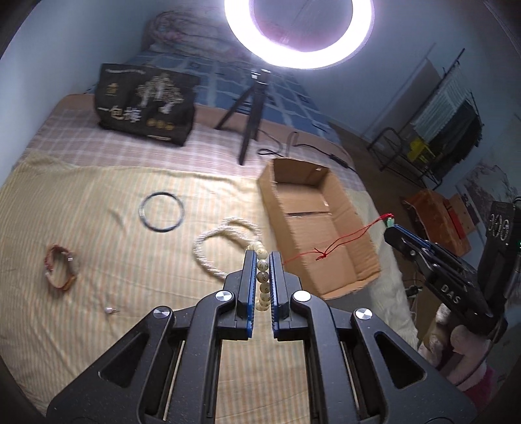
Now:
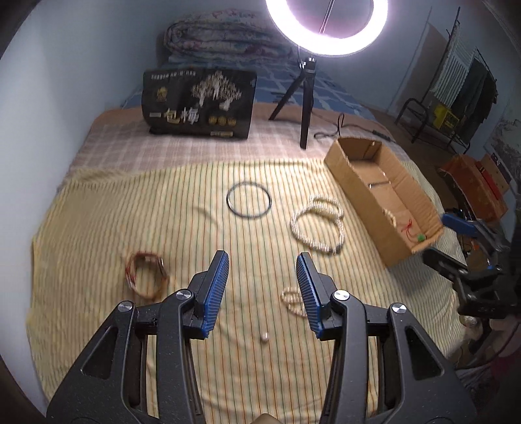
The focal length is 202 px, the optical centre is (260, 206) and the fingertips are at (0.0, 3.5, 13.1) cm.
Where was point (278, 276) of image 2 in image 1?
[170, 293]
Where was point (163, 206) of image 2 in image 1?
[86, 203]
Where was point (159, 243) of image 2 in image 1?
[75, 239]
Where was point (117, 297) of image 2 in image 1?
[38, 283]
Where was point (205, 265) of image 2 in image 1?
[107, 269]
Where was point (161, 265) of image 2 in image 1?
[70, 261]
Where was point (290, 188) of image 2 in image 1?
[208, 205]
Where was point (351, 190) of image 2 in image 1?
[274, 217]
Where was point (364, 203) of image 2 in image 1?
[282, 234]
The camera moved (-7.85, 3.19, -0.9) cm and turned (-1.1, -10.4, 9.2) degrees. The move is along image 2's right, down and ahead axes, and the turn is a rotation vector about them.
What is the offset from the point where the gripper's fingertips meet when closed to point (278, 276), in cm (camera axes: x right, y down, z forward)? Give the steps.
Match in image 1: (170, 293)
Lens distortion: too large to triangulate
Estimated depth ≈ 25.1 cm
Right of the camera ≈ 2.4 cm
Down from the camera ≈ 9.1 cm
From the fingertips = (right, down, depth) - fingertips = (2.4, 9.1, 25.1) - (0.0, 3.5, 13.1) = (2.4, 5.6, 12.0) cm
Would closing now pinch that exact spot? no
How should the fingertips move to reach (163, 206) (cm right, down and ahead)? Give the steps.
Match in image 1: (86, 203)
Lens distortion: too large to triangulate
Estimated depth ≈ 28.3 cm
Right of the camera ≈ -14.9 cm
Down from the camera ≈ 0.0 cm
From the fingertips = (right, down, depth) - fingertips = (-14.9, 0.0, 28.3) - (0.0, 3.5, 13.1) = (-14.9, -3.5, 15.2) cm
Would closing now pinch that exact spot? no
